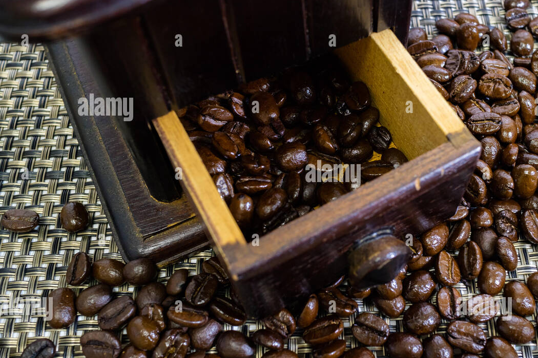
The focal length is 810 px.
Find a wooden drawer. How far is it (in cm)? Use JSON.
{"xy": [355, 211], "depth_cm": 21.7}
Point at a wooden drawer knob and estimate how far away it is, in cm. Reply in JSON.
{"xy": [376, 260], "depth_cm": 22.5}
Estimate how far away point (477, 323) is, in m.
0.256
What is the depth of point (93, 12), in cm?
18.6
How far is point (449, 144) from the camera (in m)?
0.227
